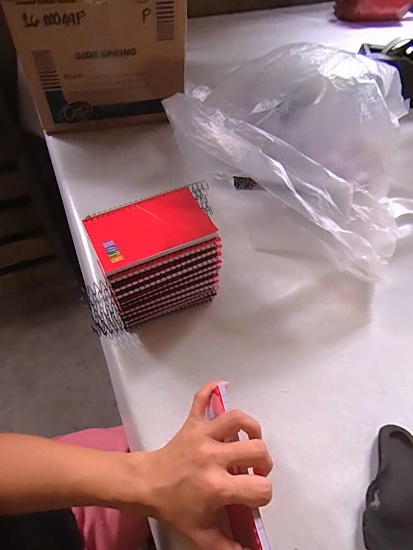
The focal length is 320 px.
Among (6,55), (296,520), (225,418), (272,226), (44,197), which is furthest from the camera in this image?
(44,197)

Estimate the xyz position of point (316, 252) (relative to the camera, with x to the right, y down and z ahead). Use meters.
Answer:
(0.167, -0.033, 0.502)

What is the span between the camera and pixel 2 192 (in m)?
1.099

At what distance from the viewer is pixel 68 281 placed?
50.10 inches

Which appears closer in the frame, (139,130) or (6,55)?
(139,130)

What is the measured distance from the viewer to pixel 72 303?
125.9cm

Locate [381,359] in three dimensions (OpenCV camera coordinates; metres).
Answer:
(0.225, 0.110, 0.425)

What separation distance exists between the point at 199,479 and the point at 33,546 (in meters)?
0.311

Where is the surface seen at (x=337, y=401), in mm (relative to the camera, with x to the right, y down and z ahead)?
(156, 152, 388)

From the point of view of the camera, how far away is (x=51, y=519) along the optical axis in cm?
41.1

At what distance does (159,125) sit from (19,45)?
0.860 ft

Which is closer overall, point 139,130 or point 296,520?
point 296,520

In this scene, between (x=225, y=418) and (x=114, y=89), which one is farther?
(x=114, y=89)

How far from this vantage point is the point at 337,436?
0.365m

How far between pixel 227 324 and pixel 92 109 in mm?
484

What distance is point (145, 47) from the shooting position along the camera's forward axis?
551mm

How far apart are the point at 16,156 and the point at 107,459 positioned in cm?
110.0

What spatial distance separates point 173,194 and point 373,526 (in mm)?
398

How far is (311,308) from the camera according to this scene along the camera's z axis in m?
0.457

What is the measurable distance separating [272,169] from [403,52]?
0.569 m

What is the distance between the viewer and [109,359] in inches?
15.17

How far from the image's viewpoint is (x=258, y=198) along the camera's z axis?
1.581 ft

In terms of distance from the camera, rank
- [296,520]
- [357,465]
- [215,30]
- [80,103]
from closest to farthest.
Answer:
[296,520] < [357,465] < [80,103] < [215,30]
